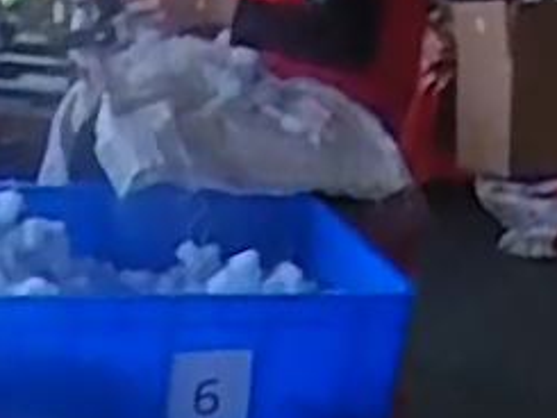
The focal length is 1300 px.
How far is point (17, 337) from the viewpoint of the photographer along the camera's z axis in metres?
1.348

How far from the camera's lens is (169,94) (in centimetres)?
190.8

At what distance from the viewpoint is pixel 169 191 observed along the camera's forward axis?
178.6cm

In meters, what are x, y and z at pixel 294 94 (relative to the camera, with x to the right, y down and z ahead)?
(0.024, -0.178, 2.047)

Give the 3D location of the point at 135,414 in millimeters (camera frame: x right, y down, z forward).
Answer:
(-162, 232, 1453)

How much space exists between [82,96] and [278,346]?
547 millimetres

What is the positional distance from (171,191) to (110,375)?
0.424 meters

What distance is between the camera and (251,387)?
59.72 inches

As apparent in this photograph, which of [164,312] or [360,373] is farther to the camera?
[360,373]

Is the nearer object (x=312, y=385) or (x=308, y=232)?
(x=312, y=385)

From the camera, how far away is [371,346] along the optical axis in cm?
158.9

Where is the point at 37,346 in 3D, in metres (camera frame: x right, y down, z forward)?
(-0.255, 0.145, 1.362)

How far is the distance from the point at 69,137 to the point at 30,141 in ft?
0.540

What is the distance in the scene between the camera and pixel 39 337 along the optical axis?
1.352 m

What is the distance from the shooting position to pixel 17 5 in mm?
1960

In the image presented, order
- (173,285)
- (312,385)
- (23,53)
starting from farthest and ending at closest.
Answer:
(23,53), (173,285), (312,385)

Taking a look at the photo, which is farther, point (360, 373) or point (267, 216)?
point (267, 216)

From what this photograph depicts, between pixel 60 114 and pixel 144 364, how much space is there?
0.619 metres

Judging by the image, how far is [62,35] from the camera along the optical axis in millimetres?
2018

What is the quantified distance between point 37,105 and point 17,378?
710 millimetres

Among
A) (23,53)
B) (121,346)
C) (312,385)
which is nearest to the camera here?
(121,346)

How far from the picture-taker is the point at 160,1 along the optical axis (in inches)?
77.37

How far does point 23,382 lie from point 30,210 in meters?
0.346
